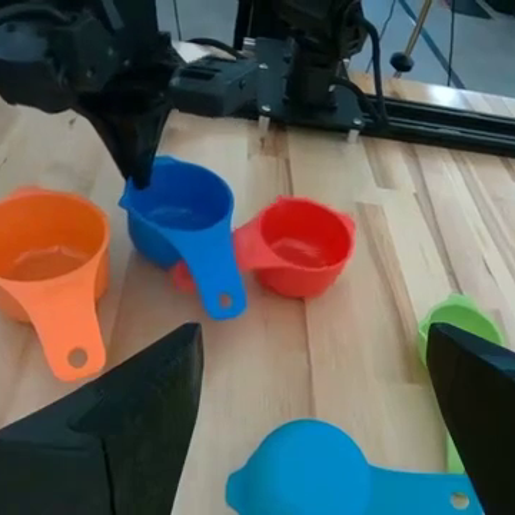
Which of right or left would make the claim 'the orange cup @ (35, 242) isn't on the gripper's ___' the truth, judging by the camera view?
Right

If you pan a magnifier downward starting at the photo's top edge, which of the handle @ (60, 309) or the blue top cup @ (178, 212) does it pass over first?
The blue top cup

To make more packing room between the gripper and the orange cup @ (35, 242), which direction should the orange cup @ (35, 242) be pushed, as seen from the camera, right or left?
Left

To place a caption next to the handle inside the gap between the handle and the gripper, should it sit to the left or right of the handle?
Right

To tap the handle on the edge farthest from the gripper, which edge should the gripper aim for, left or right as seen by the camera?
Left

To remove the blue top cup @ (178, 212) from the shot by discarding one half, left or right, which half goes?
Left

